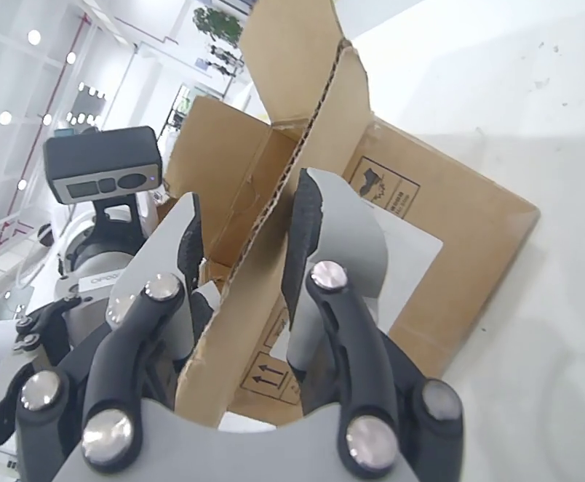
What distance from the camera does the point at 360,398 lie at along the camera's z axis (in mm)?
68

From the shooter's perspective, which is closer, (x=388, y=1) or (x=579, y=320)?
(x=579, y=320)

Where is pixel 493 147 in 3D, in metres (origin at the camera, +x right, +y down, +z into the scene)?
(0.184, -0.085, 0.329)

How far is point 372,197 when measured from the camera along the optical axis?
21.8 centimetres

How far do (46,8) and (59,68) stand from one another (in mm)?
1201

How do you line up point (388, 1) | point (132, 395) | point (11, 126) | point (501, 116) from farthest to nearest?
point (11, 126) → point (388, 1) → point (501, 116) → point (132, 395)

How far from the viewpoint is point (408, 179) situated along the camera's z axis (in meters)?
0.220

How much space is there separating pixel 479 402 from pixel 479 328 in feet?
0.169

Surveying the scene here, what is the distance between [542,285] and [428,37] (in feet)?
1.336

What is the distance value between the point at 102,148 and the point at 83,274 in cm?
9.7

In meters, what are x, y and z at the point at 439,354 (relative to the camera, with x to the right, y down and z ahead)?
(0.111, 0.087, 0.289)

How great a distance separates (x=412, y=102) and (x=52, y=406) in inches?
20.37

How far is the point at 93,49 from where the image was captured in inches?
249.83

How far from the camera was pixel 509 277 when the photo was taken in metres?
0.277

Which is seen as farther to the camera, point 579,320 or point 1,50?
point 1,50

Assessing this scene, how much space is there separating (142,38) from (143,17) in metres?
0.417

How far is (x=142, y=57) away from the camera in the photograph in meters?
6.515

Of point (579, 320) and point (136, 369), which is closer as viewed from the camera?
point (136, 369)

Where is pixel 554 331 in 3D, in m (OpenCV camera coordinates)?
(0.165, 0.057, 0.238)

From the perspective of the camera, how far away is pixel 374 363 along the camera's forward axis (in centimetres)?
7.4

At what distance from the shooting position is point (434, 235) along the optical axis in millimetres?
241

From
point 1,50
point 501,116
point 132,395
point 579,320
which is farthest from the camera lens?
point 1,50

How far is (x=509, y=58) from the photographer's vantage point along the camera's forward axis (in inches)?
13.58
